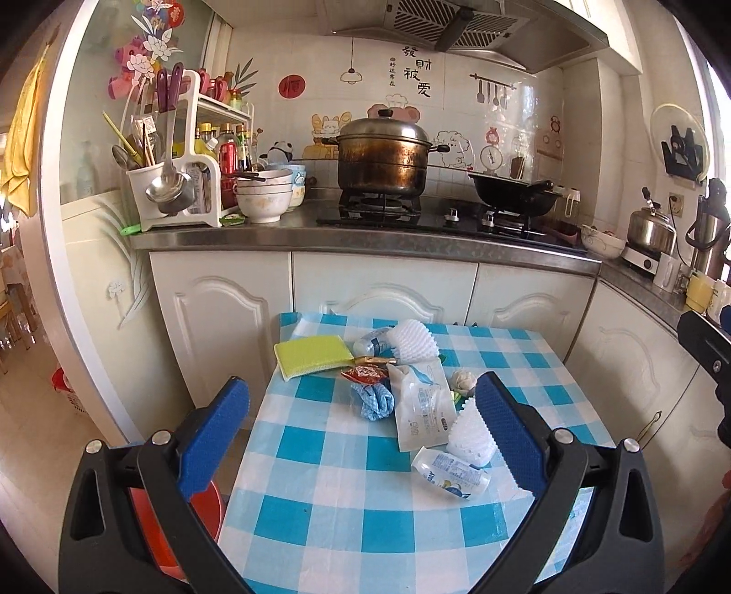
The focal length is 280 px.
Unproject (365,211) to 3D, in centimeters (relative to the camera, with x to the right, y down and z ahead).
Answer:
(1.0, -22.5, 70.2)

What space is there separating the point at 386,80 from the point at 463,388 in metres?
1.05

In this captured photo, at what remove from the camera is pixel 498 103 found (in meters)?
0.83

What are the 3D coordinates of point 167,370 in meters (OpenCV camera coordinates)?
(-0.659, 0.244, 0.763)

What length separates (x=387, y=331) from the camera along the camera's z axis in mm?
506

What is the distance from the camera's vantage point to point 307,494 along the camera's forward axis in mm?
258

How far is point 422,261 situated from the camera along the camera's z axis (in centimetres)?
58.5

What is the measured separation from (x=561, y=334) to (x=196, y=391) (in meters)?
1.16

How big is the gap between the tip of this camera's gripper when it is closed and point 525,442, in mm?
82

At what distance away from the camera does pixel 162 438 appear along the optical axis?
0.204 ft

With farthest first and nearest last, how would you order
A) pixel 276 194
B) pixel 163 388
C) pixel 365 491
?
pixel 163 388
pixel 276 194
pixel 365 491

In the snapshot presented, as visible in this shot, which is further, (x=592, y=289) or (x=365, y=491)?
(x=592, y=289)

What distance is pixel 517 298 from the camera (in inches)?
24.60

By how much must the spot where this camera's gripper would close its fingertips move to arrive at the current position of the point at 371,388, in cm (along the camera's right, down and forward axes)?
(1.4, 9.3, 25.6)

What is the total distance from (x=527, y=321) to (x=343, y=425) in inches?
22.18

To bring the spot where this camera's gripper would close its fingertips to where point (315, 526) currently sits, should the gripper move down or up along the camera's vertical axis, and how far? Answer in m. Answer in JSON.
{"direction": "down", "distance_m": 0.207}

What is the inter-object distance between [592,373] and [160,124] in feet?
4.10

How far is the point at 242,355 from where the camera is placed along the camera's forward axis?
2.277ft

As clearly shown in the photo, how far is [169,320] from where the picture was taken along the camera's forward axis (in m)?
0.65

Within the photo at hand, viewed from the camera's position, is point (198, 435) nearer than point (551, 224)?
Yes

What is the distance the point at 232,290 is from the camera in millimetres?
615

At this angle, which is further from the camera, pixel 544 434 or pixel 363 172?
pixel 363 172

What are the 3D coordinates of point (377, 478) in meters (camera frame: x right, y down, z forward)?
(0.019, 0.216, 0.287)

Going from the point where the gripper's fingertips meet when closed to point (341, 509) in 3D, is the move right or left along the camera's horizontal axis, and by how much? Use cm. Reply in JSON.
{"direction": "left", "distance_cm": 2.2}

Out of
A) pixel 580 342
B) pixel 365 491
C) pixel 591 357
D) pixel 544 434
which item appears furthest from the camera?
pixel 580 342

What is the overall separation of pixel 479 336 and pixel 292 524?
1.754 ft

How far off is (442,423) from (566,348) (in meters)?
0.63
